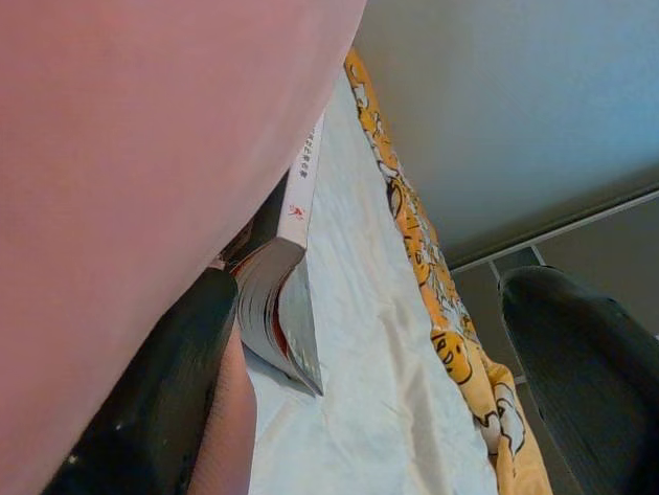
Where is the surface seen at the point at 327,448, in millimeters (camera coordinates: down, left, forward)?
(111, 1, 234)

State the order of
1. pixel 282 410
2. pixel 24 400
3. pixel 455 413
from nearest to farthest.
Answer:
1. pixel 24 400
2. pixel 282 410
3. pixel 455 413

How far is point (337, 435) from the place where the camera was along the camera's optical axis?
252mm

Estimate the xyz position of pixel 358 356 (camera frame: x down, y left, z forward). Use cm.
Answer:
(9.0, -2.4, 35.2)

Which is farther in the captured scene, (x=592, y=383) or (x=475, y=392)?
(x=475, y=392)

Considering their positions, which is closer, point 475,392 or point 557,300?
point 557,300

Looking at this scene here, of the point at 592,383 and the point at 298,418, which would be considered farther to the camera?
the point at 298,418

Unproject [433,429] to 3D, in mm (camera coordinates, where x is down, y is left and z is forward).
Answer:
(192, -110, 446)

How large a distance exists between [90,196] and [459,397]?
73.5 centimetres

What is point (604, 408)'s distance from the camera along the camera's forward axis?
67mm

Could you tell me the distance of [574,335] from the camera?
2.89 inches

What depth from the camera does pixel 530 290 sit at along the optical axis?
0.087m

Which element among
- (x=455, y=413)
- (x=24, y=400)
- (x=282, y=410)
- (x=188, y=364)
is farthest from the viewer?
(x=455, y=413)

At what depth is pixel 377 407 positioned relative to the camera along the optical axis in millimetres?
333

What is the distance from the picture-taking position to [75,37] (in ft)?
0.141

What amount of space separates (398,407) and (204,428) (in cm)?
33.0

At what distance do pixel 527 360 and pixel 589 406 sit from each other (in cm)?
1.9

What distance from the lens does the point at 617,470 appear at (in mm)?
66

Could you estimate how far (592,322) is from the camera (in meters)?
0.071

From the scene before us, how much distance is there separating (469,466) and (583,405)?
579mm

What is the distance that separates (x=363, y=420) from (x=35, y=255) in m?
0.296

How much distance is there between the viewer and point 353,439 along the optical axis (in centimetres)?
27.3

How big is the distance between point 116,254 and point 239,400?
4.9cm
